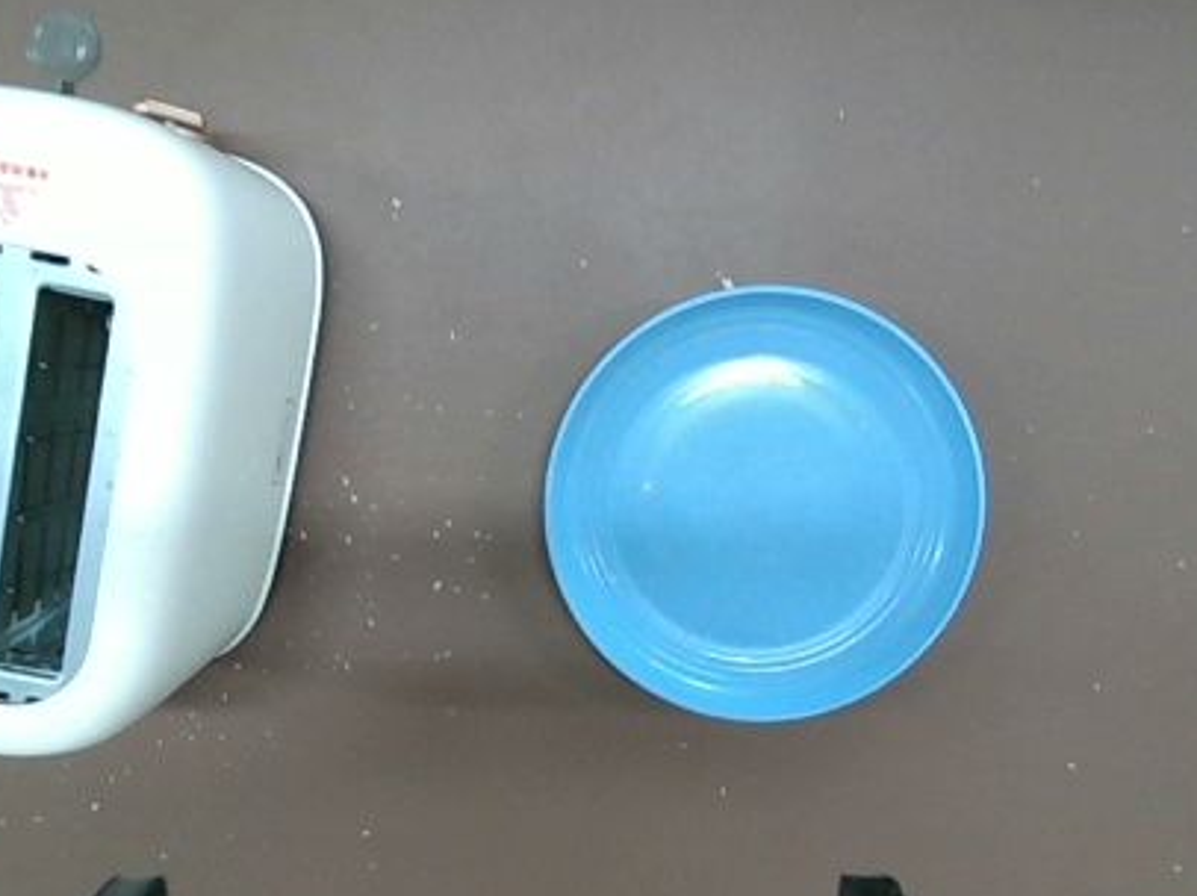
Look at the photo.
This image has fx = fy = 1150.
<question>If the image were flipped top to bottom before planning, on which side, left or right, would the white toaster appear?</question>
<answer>left</answer>
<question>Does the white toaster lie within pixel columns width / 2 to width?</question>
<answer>no</answer>
